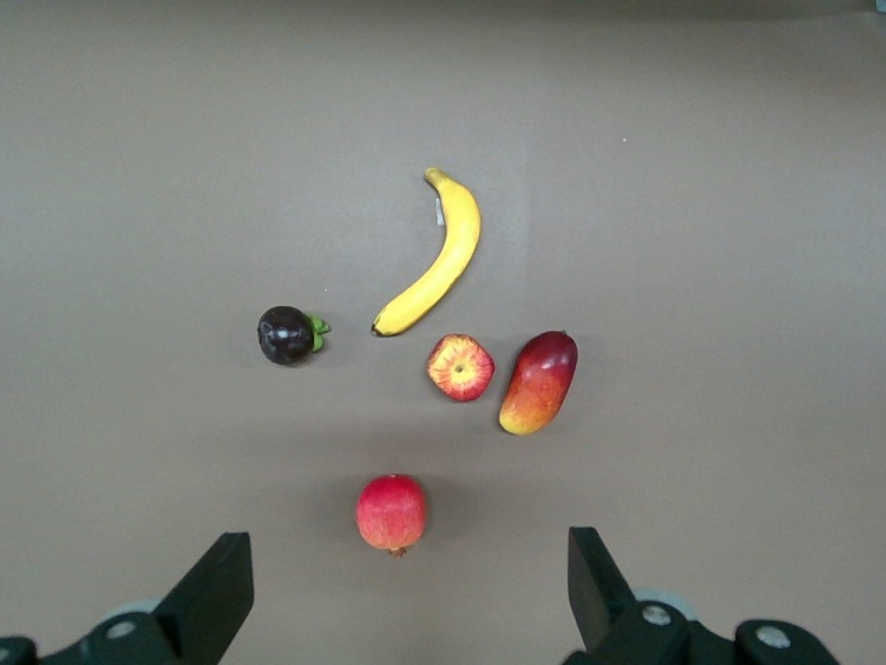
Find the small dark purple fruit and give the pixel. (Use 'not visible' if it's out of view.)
(287, 334)
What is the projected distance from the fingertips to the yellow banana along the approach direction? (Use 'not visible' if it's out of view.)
417 millimetres
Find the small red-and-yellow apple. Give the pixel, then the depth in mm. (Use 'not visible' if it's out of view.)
(460, 366), 553 millimetres
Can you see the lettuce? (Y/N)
N
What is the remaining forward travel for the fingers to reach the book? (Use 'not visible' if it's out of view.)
not visible
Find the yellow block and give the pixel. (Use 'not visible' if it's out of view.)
not visible
